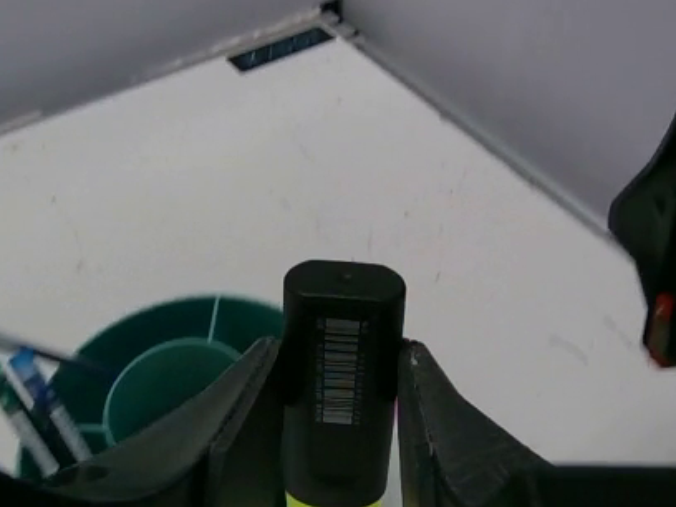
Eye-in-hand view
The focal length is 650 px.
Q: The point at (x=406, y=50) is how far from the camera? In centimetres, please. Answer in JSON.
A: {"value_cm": 67.4}
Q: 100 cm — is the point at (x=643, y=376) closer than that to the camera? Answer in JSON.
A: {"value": true}
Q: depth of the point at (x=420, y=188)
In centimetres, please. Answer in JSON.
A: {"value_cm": 51.9}
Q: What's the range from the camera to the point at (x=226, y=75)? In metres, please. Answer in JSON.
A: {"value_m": 0.623}
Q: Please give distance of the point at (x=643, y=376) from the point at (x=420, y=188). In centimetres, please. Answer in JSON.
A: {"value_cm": 21.8}
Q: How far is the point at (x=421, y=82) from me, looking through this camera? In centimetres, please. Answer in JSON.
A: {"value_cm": 65.4}
